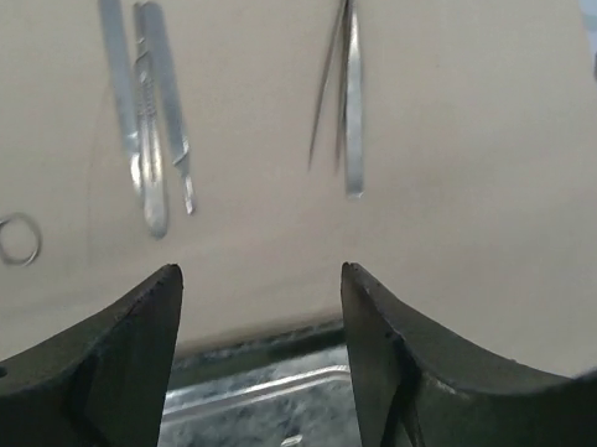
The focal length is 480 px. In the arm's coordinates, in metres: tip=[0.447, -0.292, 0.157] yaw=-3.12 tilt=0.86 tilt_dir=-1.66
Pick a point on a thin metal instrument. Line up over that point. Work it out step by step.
Thin metal instrument: pixel (152, 14)
Going straight down, the gripper lands at: (240, 235)
Gap right in the image ≈ -0.051 m
Gap up in the image ≈ 0.129 m
Image right, in the arm's axes = (cos(yaw), sin(yaw)) = (cos(-3.12), sin(-3.12)) = (-1.000, -0.022)
Image up, in the arm's axes = (-sin(yaw), cos(yaw)) = (0.022, -1.000)
Move = gap right * image right + gap up * image up = -0.051 * (-1.000, -0.022) + 0.129 * (0.022, -1.000) = (0.054, -0.128) m
New position = tip + move = (0.447, -0.292) + (0.054, -0.128) = (0.501, -0.420) m
Length of the move = sqrt(0.054^2 + (-0.128)^2) = 0.139 m
Already lined up (within 0.02 m)? 0.139 >= 0.02, so no
